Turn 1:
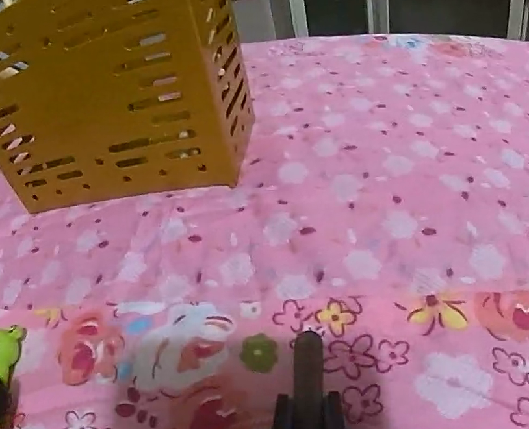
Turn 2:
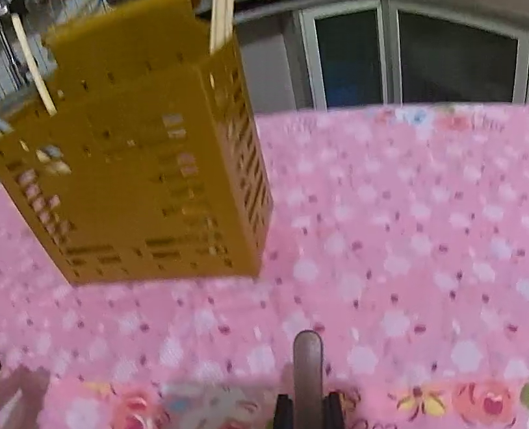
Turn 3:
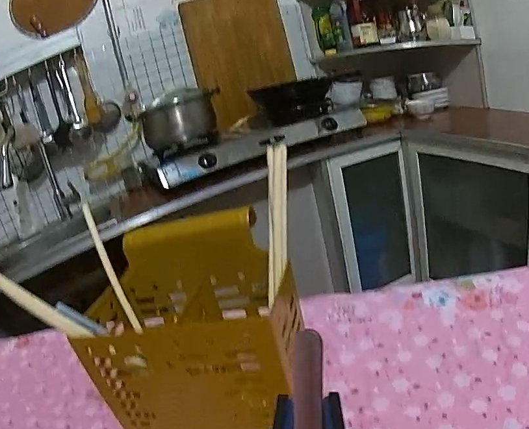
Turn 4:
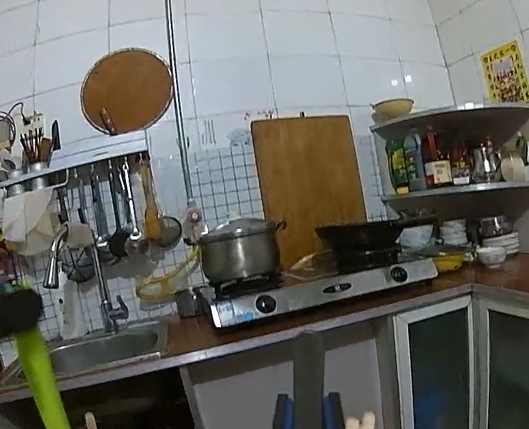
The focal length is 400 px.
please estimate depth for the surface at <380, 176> 172.8 centimetres
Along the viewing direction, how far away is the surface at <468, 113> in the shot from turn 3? 143.3 centimetres
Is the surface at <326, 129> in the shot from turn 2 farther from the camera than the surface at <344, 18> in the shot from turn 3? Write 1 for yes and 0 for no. 0
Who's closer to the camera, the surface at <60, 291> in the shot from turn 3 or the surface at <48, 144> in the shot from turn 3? The surface at <60, 291> in the shot from turn 3
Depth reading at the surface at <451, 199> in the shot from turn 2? 26.1 centimetres
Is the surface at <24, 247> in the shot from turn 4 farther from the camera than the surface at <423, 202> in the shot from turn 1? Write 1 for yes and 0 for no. 1
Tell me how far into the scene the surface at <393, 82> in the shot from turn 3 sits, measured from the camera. 174.5 centimetres
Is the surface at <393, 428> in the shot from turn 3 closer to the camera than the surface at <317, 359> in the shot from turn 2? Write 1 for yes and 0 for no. 0
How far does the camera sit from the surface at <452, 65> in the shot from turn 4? 182.8 centimetres
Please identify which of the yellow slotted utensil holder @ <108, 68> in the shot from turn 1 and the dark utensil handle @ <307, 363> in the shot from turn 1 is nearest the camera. The dark utensil handle
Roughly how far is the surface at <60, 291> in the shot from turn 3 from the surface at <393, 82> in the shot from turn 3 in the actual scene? 160.9 centimetres
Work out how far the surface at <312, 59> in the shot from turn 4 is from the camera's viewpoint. 169.2 centimetres
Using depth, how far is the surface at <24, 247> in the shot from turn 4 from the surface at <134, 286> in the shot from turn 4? 44.5 centimetres
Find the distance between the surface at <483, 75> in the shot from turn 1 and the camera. 26.9 centimetres
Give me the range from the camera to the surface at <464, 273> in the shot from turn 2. 20.7 centimetres
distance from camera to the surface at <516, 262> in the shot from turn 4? 131.7 centimetres
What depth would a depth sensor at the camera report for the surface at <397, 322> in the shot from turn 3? 37.0 centimetres
